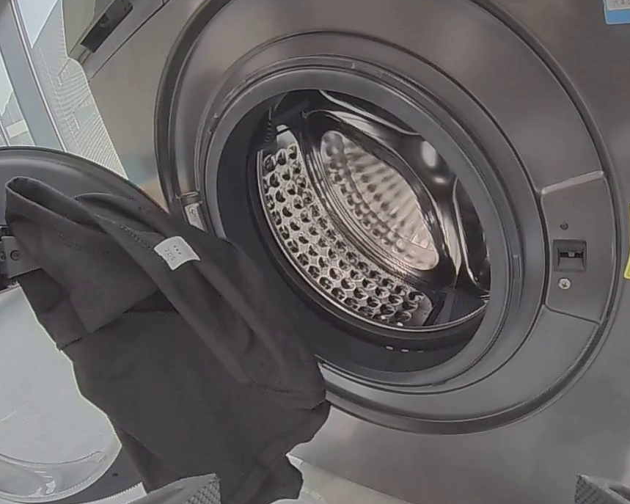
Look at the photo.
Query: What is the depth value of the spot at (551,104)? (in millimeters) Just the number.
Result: 177
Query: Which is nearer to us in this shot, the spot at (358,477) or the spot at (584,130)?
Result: spot at (584,130)
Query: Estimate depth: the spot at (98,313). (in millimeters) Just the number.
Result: 247
